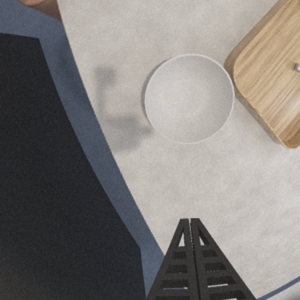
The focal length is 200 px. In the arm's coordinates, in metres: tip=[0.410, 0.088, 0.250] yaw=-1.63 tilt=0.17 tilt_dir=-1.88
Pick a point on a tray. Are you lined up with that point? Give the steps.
Tray: at (276, 75)
Going straight down, the gripper lands at: (151, 112)
Error right in the picture ~ 0.260 m
Error up in the picture ~ 0.061 m
Picture right, in the arm's axes = (cos(yaw), sin(yaw)) = (cos(-1.63), sin(-1.63)) = (-0.059, -0.998)
Picture up, in the arm's axes = (-sin(yaw), cos(yaw)) = (0.998, -0.059)
Move = error right * picture right + error up * picture up = 0.260 * (-0.059, -0.998) + 0.061 * (0.998, -0.059) = (0.046, -0.263) m
Goal = tip + move = (0.410, 0.088) + (0.046, -0.263) = (0.456, -0.175) m
Distance to move = sqrt(0.046**2 + (-0.263)**2) = 0.267 m
Lined up (within 0.02 m)? 0.267 >= 0.02, so no
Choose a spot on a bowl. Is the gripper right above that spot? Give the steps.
Bowl: at (189, 99)
Going straight down, the gripper lands at: (151, 112)
Error right in the picture ~ 0.071 m
Error up in the picture ~ 0.012 m
Picture right, in the arm's axes = (cos(yaw), sin(yaw)) = (cos(-1.63), sin(-1.63)) = (-0.059, -0.998)
Picture up, in the arm's axes = (-sin(yaw), cos(yaw)) = (0.998, -0.059)
Move = error right * picture right + error up * picture up = 0.071 * (-0.059, -0.998) + 0.012 * (0.998, -0.059) = (0.008, -0.072) m
Goal = tip + move = (0.410, 0.088) + (0.008, -0.072) = (0.418, 0.016) m
Distance to move = sqrt(0.008**2 + (-0.072)**2) = 0.072 m
Lined up (within 0.02 m)? 0.072 >= 0.02, so no
